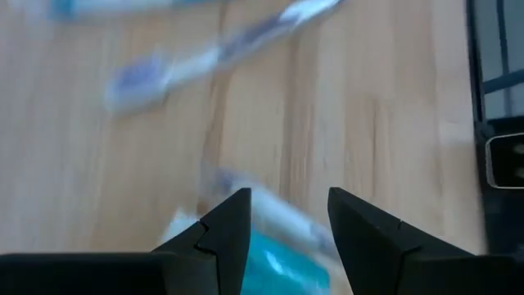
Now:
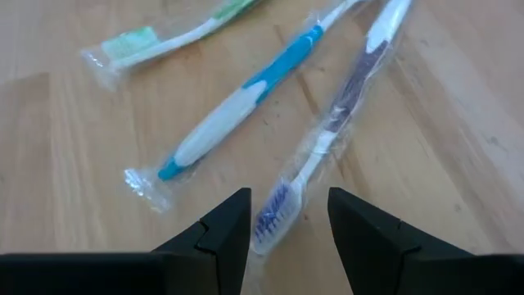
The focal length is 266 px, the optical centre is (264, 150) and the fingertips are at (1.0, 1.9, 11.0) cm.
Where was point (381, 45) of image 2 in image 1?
[291, 20]
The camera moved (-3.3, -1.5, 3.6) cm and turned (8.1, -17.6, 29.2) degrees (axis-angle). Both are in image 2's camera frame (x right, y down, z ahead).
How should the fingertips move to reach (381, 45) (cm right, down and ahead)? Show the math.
Same point in image 1: (291, 20)
Lens distortion: small
Corrected for the turn = (291, 20) rotated by (-8.1, 17.6, -29.2) degrees = (312, 42)
Disparity in x = 312 − 381 = -69 px
Pixels from centre = 312 − 264 = 48 px
Depth = (focal length × move right − pixels from centre × move ahead) ÷ disparity = (266 × (-3.3) − 48 × 3.6) ÷ (-69) = (-877.8 − 172.8) ÷ (-69) = -1050.6 ÷ (-69) = 15.2 cm
Right of the camera = (x − centre x) × depth ÷ focal length = (381 − 264) × 15.2 ÷ 266 = 6.7 cm
Down from the camera = (y − centre y) × depth ÷ focal length = (45 − 150) × 15.2 ÷ 266 = -6.0 cm
From the fingertips = (right, down, depth) − fingertips = (6.7, -6.0, 15.2) − (1.0, 1.9, 11.0) = (5.7, -7.9, 4.2) cm
Between the fingers? no
